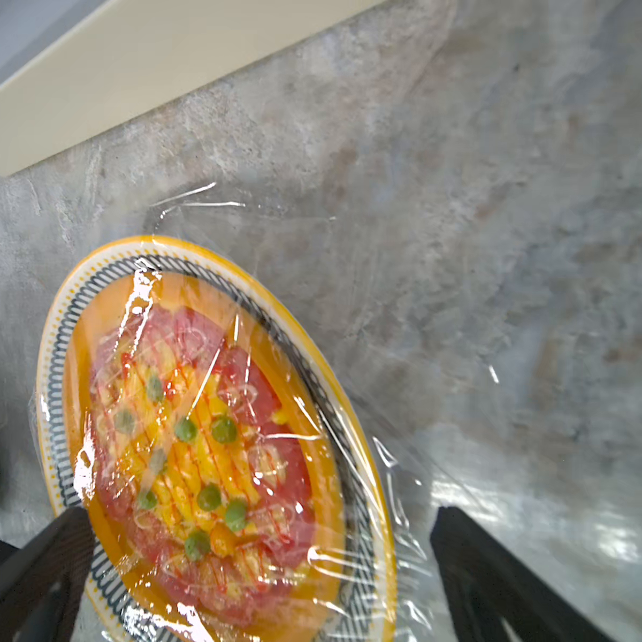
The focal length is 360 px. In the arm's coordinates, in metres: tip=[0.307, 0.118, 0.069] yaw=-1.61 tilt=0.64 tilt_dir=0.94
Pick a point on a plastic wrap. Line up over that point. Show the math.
Plastic wrap: at (201, 433)
Where the gripper would land: (325, 467)
Error right in the image: about -0.057 m
Error up in the image: about -0.001 m
Image right, in the arm's axes = (cos(yaw), sin(yaw)) = (cos(-1.61), sin(-1.61)) = (-0.039, -0.999)
Image up, in the arm's axes = (-sin(yaw), cos(yaw)) = (0.999, -0.039)
Move = error right * image right + error up * image up = -0.057 * (-0.039, -0.999) + (-0.001) * (0.999, -0.039) = (0.001, 0.057) m
Goal = tip + move = (0.307, 0.118) + (0.001, 0.057) = (0.308, 0.175) m
Length of the move = sqrt(0.001^2 + 0.057^2) = 0.057 m
Lined up before the move (within 0.02 m)? 0.057 >= 0.02, so no
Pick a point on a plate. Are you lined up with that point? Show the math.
Plate: at (365, 620)
Where the gripper would land: (325, 467)
Error right in the image: about 0.016 m
Error up in the image: about -0.047 m
Image right, in the arm's axes = (cos(yaw), sin(yaw)) = (cos(-1.61), sin(-1.61)) = (-0.039, -0.999)
Image up, in the arm's axes = (-sin(yaw), cos(yaw)) = (0.999, -0.039)
Move = error right * image right + error up * image up = 0.016 * (-0.039, -0.999) + (-0.047) * (0.999, -0.039) = (-0.048, -0.014) m
Goal = tip + move = (0.307, 0.118) + (-0.048, -0.014) = (0.259, 0.104) m
Length of the move = sqrt((-0.048)^2 + (-0.014)^2) = 0.050 m
Lined up (within 0.02 m)? 0.050 >= 0.02, so no
